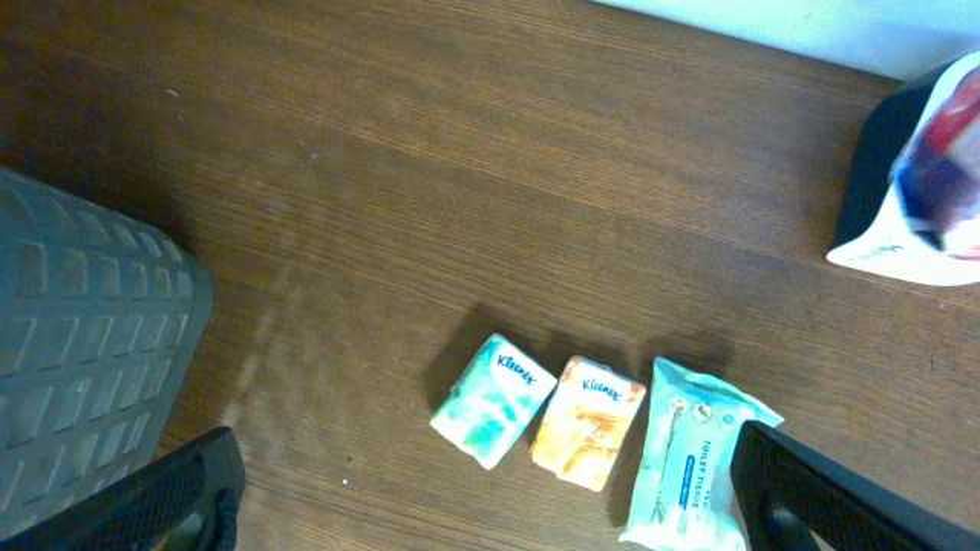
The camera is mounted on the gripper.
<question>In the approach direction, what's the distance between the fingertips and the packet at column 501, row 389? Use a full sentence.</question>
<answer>The along-axis distance from the fingertips to the packet at column 501, row 389 works out to 19.1 cm.</answer>
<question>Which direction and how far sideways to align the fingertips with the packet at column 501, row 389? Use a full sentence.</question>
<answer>Lining my fingers up with the packet at column 501, row 389 takes a sideways move of 0.6 cm right.</answer>
